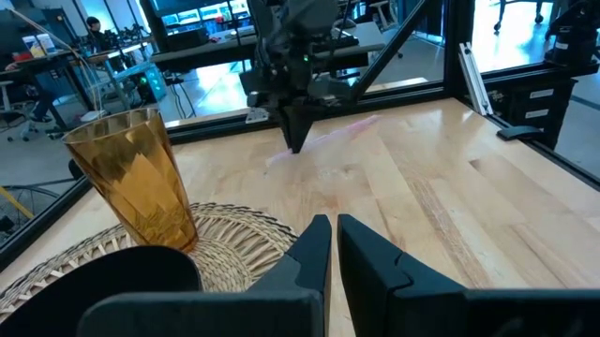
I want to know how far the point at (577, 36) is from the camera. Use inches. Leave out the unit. 22.9
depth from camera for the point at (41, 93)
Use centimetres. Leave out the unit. 363.2
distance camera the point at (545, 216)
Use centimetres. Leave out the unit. 30.7
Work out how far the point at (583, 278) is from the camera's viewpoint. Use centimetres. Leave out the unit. 24.3
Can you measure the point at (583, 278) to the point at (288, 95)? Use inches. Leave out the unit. 14.6
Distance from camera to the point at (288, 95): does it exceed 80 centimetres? no
